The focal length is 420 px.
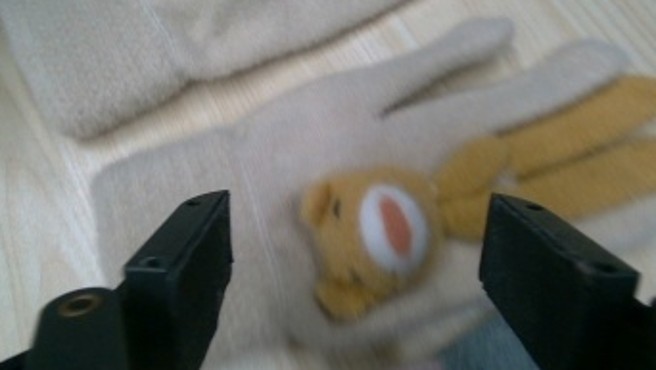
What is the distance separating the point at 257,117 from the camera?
0.520 ft

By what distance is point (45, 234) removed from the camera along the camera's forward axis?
0.477 feet

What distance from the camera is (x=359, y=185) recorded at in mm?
125

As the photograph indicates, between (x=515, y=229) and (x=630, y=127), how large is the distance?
0.096 meters

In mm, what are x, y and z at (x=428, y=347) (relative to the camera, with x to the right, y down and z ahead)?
(33, 53, 135)

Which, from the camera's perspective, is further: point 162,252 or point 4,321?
point 4,321

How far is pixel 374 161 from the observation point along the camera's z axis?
14.9 centimetres

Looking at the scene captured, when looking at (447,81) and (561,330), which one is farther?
(447,81)

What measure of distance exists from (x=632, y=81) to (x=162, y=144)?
17.3cm

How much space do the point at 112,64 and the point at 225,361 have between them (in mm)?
116

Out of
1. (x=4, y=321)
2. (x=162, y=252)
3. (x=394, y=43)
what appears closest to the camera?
(x=162, y=252)

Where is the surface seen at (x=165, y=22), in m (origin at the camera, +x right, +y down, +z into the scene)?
(-0.063, -0.064, 0.161)

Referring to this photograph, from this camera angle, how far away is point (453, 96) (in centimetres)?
15.6

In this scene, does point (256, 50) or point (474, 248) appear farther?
point (256, 50)

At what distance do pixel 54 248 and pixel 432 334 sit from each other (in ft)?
0.439

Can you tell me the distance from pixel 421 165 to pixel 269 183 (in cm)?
5.4

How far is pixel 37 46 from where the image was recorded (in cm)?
15.4

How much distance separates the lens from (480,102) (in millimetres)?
153

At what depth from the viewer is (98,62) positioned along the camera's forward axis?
0.506 ft

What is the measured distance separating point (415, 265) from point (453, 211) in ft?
0.083

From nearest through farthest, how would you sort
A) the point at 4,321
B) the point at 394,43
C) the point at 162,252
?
the point at 162,252, the point at 4,321, the point at 394,43

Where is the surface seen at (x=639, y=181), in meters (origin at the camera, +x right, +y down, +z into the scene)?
(0.103, -0.001, 0.140)

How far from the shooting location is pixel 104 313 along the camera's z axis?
0.200ft
